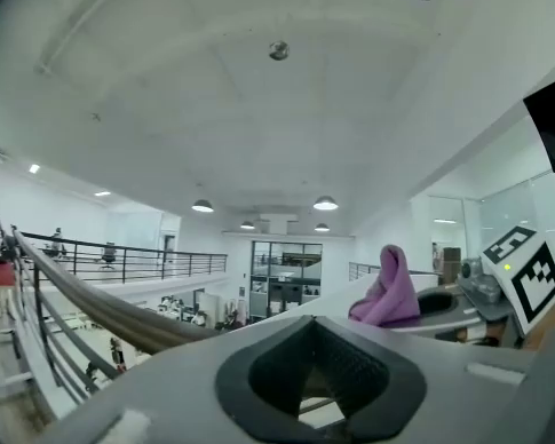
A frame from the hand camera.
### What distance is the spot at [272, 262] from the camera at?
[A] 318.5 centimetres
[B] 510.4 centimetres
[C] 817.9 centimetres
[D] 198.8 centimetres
C

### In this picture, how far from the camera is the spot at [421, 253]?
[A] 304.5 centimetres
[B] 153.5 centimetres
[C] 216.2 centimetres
C

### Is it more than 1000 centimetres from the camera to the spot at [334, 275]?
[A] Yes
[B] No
B

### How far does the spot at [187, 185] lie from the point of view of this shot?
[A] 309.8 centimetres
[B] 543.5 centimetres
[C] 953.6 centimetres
B

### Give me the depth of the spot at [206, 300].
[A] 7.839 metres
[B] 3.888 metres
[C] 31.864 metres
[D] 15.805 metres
A

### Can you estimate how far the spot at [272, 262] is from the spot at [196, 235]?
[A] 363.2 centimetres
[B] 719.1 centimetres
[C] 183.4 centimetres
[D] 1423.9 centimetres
A

